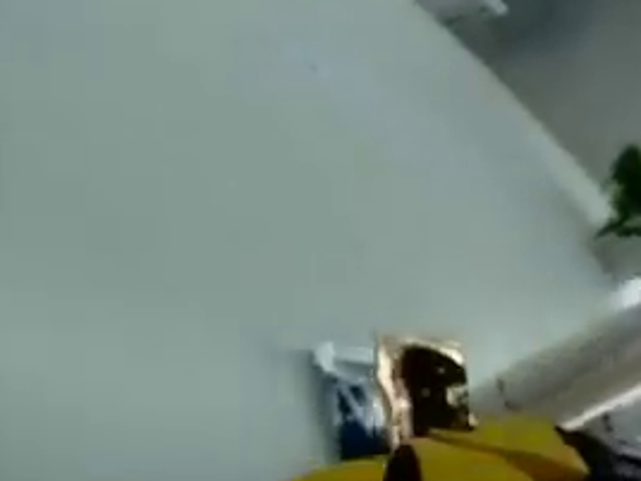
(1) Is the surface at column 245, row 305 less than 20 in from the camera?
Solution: yes
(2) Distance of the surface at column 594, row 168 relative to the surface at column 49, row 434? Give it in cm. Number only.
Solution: 288.3
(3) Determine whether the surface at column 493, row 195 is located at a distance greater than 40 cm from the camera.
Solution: yes
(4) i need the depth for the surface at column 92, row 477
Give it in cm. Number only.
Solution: 14.3
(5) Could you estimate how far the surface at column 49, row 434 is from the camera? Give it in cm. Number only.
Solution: 14.1
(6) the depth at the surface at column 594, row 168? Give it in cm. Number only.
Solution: 249.9
